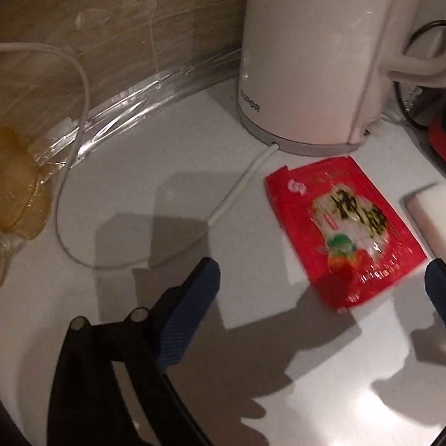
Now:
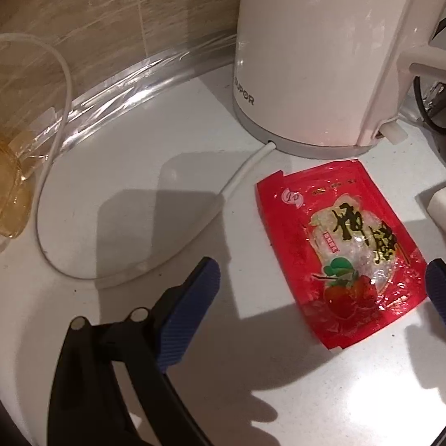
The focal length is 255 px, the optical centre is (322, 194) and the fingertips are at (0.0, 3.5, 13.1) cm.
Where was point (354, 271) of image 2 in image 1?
[352, 244]
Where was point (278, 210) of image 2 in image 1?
[285, 198]
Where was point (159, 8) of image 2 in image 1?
[168, 27]
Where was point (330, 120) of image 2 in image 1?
[325, 122]
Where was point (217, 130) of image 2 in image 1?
[225, 136]
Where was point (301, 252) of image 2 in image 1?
[307, 230]
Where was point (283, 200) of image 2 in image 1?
[289, 189]
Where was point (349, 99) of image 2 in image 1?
[340, 103]
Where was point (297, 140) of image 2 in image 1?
[297, 141]
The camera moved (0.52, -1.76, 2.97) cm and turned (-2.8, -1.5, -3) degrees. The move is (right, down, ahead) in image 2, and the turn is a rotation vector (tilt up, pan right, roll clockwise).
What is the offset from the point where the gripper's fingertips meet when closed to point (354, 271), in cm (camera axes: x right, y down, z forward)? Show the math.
In image 1: (352, 244)
Lens distortion: small
Corrected for the turn = (352, 244) rotated by (2.8, 1.5, 3) degrees = (356, 233)
Parallax in y = 233 - 271 = -38 px
Pixels from centre = 233 - 194 = 39 px
Depth = (focal length · move down - pixels from centre · move ahead) / parallax = (255 · (-1.76) - 39 · 2.97) / (-38) = (-448.8 - 115.83) / (-38) = -564.63 / (-38) = 14.9 cm
Right of the camera ≈ 1.9 cm
Down from the camera ≈ 4.7 cm
Offset = (right, down, depth) - fingertips = (1.9, 4.7, 14.9) - (0.0, 3.5, 13.1) = (1.9, 1.2, 1.8) cm
Between the fingers? maybe
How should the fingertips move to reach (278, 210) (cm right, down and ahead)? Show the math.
In image 1: (285, 198)
Lens distortion: small
Corrected for the turn = (285, 198) rotated by (2.8, 1.5, 3) degrees = (292, 184)
Parallax in y = 184 - 210 = -26 px
Pixels from centre = 184 - 194 = -10 px
Depth = (focal length · move down - pixels from centre · move ahead) / parallax = (255 · (-1.76) - (-10) · 2.97) / (-26) = (-448.8 - (-29.7)) / (-26) = -419.1 / (-26) = 16.1 cm
Right of the camera = (x - centre x) · depth / focal length = (278 - 322) · 16.1 / 255 = -2.8 cm
Down from the camera = (y - centre y) · depth / focal length = (210 - 194) · 16.1 / 255 = 1.0 cm
Offset = (right, down, depth) - fingertips = (-2.8, 1.0, 16.1) - (0.0, 3.5, 13.1) = (-2.8, -2.5, 3.0) cm
Between the fingers? no
